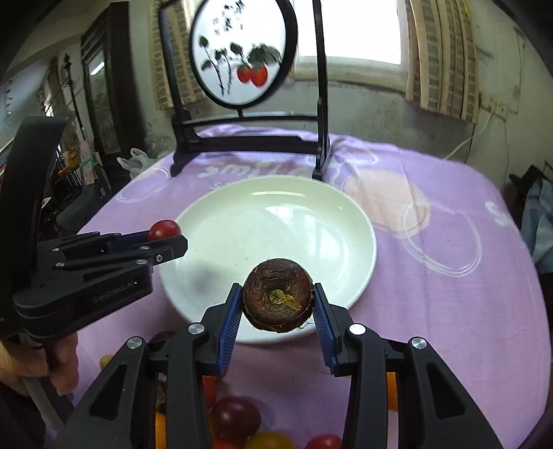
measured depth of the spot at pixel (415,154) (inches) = 15.6
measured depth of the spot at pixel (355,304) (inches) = 7.9
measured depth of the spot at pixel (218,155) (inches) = 19.0
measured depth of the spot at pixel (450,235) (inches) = 9.3
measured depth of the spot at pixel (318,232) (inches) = 10.6
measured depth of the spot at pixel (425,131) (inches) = 28.2
